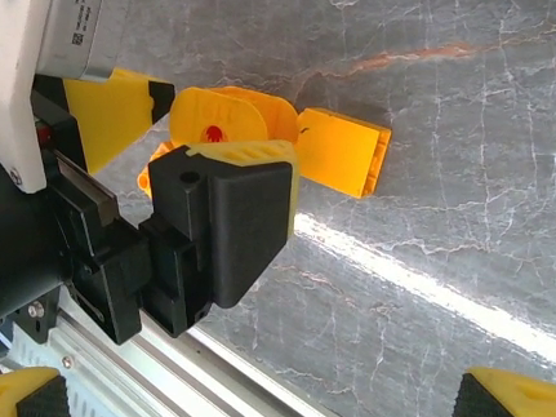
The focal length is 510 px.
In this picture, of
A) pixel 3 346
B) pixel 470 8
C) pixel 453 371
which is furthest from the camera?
pixel 3 346

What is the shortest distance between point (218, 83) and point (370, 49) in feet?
0.30

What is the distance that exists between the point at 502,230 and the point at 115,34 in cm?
16.6

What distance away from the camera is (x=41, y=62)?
0.449 feet

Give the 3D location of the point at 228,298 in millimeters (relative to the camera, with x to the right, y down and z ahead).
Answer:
(-18, 33, 183)

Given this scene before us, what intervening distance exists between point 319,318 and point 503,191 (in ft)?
0.37

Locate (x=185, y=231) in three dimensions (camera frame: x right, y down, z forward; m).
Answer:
(-0.030, 0.007, 0.160)

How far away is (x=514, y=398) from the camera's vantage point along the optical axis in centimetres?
7.8

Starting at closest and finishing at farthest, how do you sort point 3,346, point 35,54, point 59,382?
1. point 59,382
2. point 35,54
3. point 3,346

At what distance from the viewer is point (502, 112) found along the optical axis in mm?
203

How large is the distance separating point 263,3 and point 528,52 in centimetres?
12.7

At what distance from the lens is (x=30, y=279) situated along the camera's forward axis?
158mm

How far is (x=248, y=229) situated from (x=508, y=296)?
11.8 cm

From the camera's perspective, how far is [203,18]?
10.88 inches

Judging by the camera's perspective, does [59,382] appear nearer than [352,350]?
Yes

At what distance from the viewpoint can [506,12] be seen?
19.6 centimetres

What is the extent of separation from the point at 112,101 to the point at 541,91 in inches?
7.11

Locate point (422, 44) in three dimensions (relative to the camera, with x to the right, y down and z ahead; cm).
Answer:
(6.1, -7.0, 21.5)

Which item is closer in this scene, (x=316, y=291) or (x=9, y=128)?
(x=9, y=128)

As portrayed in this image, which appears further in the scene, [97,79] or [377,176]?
[377,176]

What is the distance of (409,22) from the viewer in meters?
0.22

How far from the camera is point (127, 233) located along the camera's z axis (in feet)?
0.53

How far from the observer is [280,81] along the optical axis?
0.26 metres
